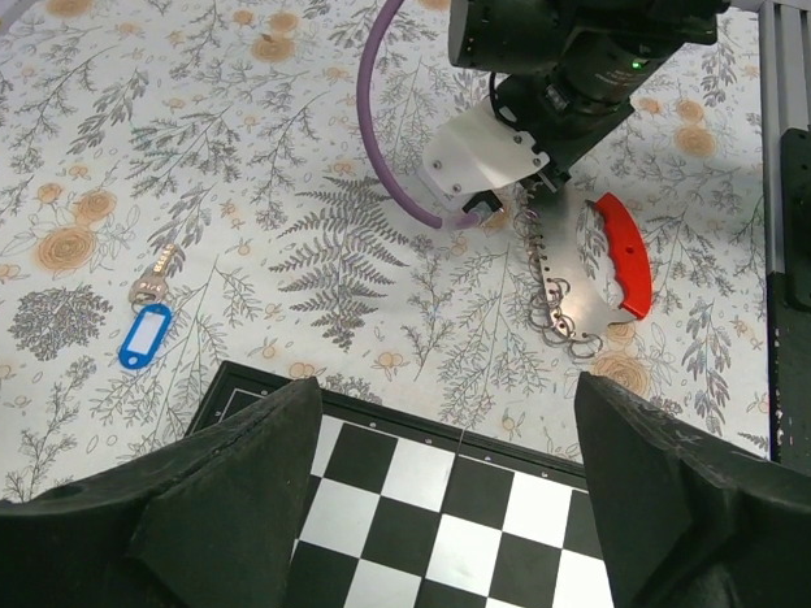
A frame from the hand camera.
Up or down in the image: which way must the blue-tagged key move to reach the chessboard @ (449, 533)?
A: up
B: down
B
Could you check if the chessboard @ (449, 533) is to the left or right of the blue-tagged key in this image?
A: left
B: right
B
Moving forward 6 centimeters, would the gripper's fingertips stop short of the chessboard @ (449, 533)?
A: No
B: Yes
A
